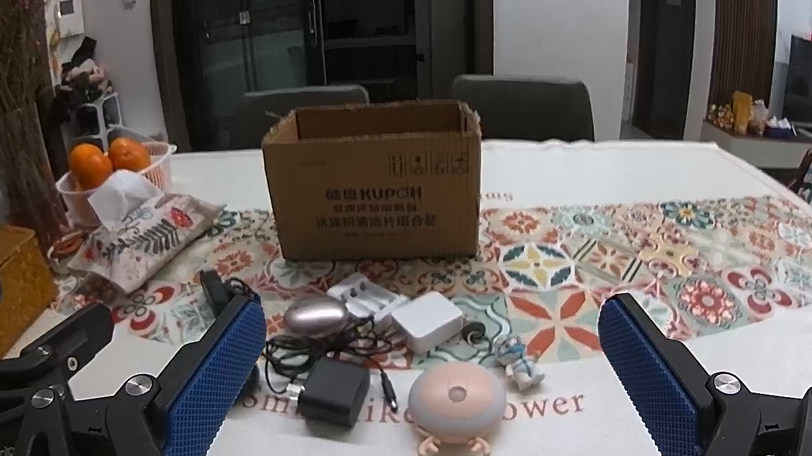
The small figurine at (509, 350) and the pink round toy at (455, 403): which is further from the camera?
small figurine
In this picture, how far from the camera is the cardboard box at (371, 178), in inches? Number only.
16.1
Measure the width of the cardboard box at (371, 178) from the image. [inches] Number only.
8.9
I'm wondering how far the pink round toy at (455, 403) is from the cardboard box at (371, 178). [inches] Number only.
9.3
